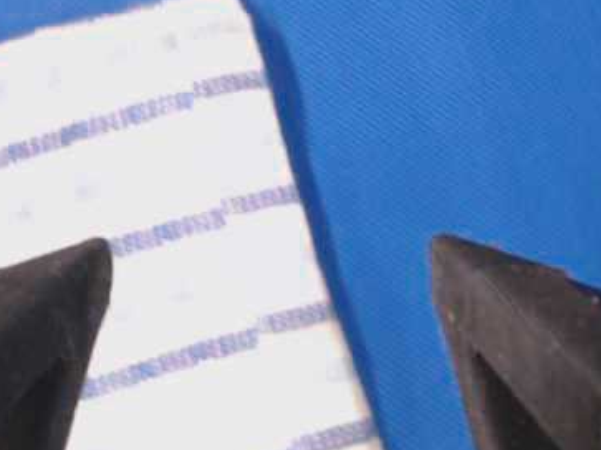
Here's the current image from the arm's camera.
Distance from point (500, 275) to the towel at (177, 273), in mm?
approximately 122 millimeters

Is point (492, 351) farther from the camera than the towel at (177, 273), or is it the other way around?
the towel at (177, 273)

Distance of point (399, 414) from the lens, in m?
approximately 0.242 meters

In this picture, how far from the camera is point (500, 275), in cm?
approximately 12.8 centimeters

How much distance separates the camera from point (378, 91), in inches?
approximately 10.1 inches

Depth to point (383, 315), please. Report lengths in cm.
approximately 24.6 centimeters

